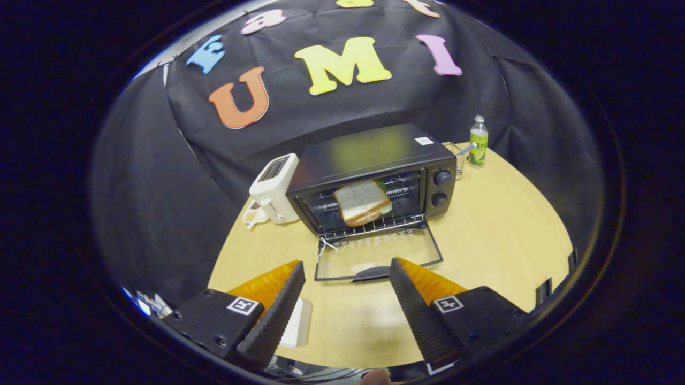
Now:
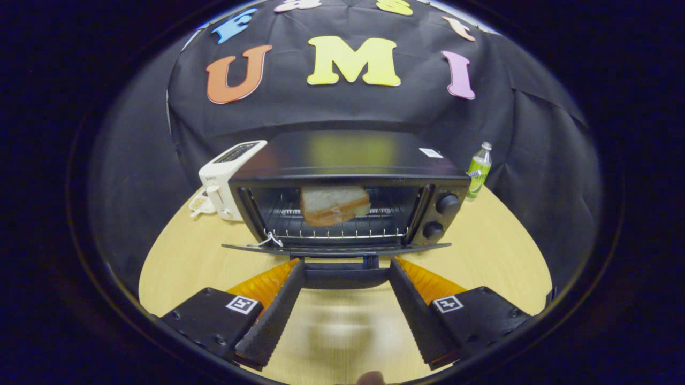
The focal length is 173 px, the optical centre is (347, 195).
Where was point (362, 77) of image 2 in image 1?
[356, 78]
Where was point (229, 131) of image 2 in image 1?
[256, 150]
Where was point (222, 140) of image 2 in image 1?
[252, 159]
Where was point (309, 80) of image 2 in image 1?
[311, 91]
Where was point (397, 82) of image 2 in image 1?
[388, 75]
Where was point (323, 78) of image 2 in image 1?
[323, 87]
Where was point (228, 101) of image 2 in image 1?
[246, 125]
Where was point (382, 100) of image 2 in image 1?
[381, 94]
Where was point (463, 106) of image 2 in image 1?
[454, 82]
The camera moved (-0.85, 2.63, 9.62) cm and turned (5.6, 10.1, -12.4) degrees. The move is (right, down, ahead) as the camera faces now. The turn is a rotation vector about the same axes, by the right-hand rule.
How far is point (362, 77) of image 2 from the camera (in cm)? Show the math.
In image 1: (356, 78)
Lens distortion: too large to triangulate
Depth by eye ≈ 48.4 cm
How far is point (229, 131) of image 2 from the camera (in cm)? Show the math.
In image 1: (256, 150)
Lens distortion: too large to triangulate
Depth by eye ≈ 53.9 cm
